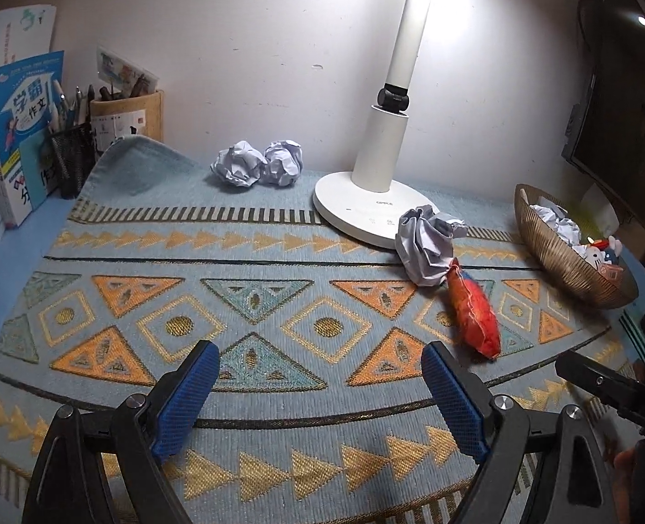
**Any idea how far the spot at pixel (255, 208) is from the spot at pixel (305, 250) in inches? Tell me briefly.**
That's roughly 3 inches.

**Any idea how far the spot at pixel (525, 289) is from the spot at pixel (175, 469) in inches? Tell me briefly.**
That's roughly 14 inches.

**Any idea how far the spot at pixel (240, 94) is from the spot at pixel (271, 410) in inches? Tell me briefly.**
That's roughly 13 inches.

